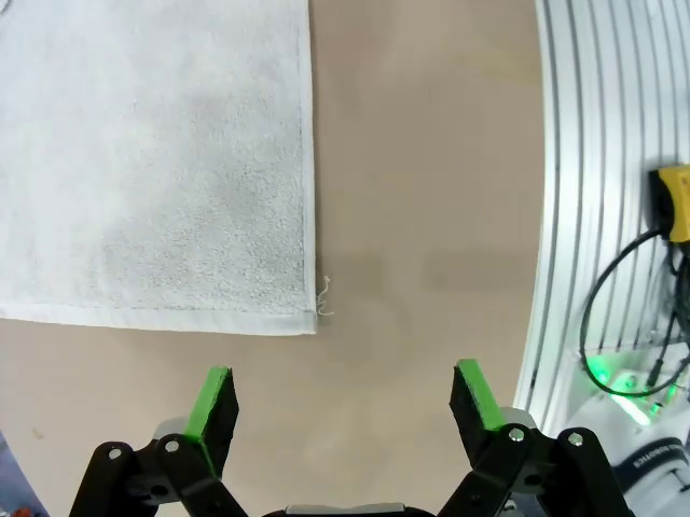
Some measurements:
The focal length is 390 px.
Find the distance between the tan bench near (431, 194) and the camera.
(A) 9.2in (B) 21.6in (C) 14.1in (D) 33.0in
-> (A)
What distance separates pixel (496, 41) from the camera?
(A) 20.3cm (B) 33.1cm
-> (A)
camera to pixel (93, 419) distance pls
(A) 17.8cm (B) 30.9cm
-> (B)
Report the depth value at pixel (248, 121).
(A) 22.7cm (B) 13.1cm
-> (A)
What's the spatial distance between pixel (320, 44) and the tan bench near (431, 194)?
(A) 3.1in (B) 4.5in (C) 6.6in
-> (B)
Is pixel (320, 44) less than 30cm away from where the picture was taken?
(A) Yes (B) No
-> (A)
